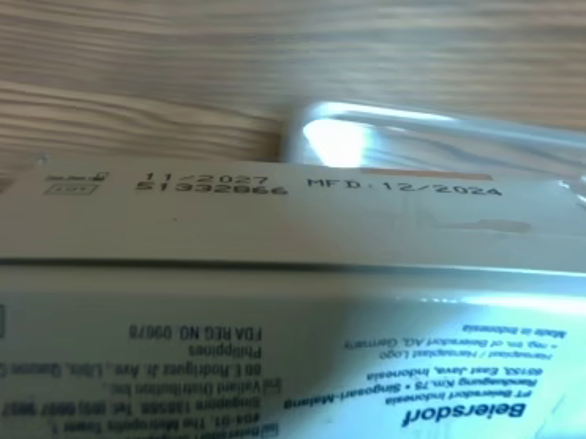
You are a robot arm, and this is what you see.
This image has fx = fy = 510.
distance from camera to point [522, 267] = 0.06 m
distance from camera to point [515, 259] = 0.06 m
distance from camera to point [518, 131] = 0.35 m
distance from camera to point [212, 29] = 0.33 m
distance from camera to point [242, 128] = 0.34 m
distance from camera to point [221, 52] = 0.33 m
